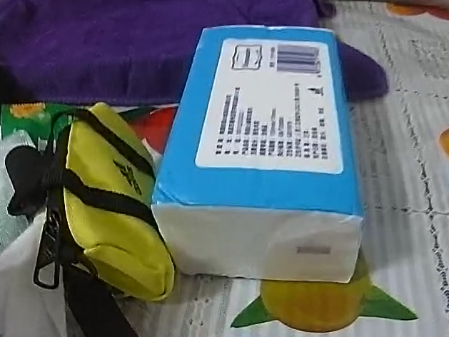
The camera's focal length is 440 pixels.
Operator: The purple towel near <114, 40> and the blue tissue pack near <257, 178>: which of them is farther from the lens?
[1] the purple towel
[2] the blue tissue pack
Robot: 1
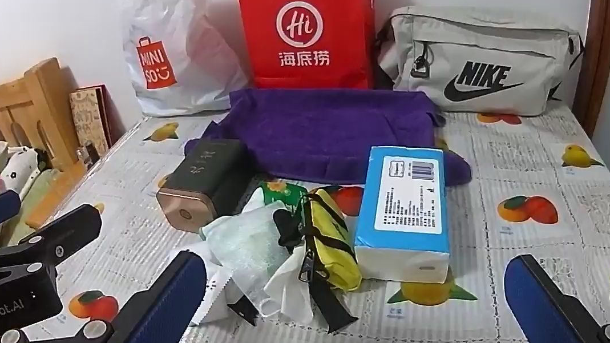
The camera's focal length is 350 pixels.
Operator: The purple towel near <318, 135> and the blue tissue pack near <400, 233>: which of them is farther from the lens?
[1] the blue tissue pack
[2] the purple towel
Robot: 2
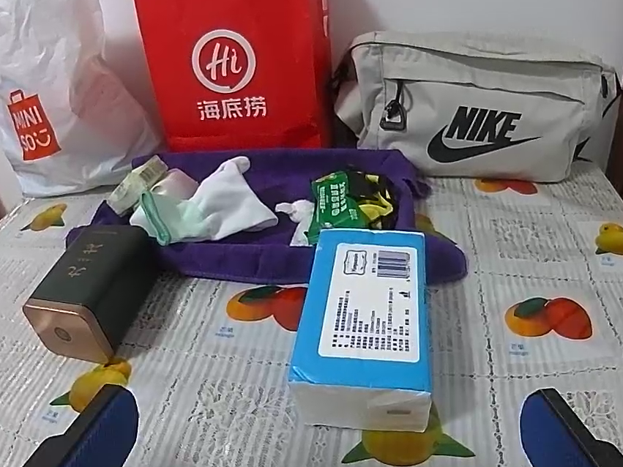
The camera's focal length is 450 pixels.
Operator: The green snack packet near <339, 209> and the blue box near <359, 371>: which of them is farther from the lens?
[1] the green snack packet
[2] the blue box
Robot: 1
